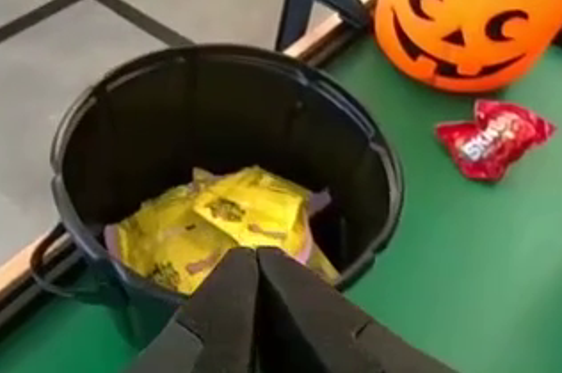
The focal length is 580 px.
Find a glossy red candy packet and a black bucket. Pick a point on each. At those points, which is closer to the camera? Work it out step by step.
Glossy red candy packet: pixel (493, 141), depth ≈ 46.0 cm
Black bucket: pixel (221, 109), depth ≈ 37.1 cm
Depths: 37.1 < 46.0
Closer to the camera: black bucket
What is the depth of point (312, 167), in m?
0.368
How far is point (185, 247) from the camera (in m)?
0.338
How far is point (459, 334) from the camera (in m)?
0.379
